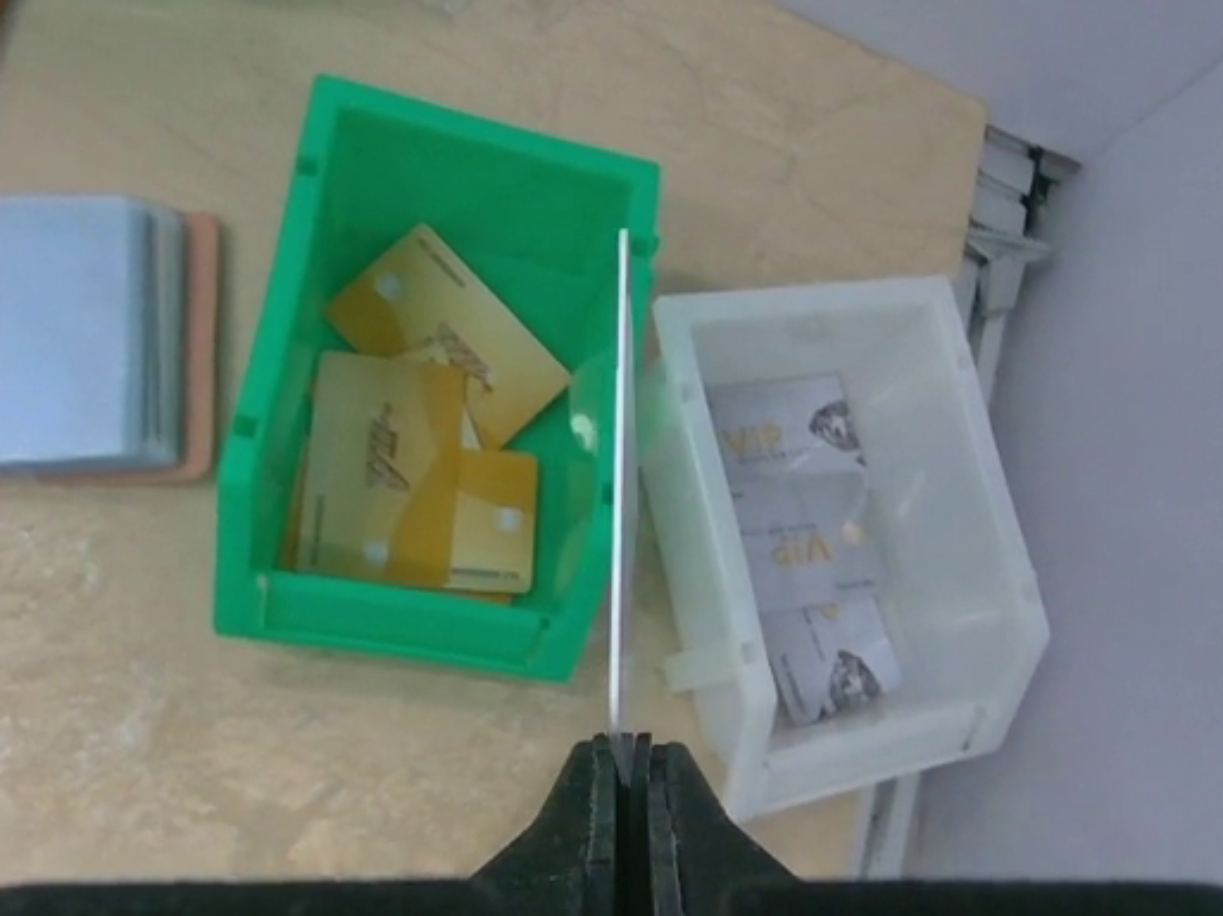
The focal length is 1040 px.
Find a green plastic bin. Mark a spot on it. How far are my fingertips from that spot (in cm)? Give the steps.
Where the fingertips would meet: at (632, 781), depth: about 14.6 cm
Green plastic bin: at (529, 198), depth: about 37.8 cm
Forward = object depth - fingertip depth = 37.8 - 14.6 = 23.2 cm
Right of the fingertips: about -4.1 cm
Down from the fingertips: about -15.6 cm
Distance = sqrt(forward^2 + right^2 + down^2) = sqrt(23.2^2 + (-4.1)^2 + (-15.6)^2) = 28.3 cm
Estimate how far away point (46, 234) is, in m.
0.356
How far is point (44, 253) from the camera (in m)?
0.355
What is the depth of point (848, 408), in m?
0.454
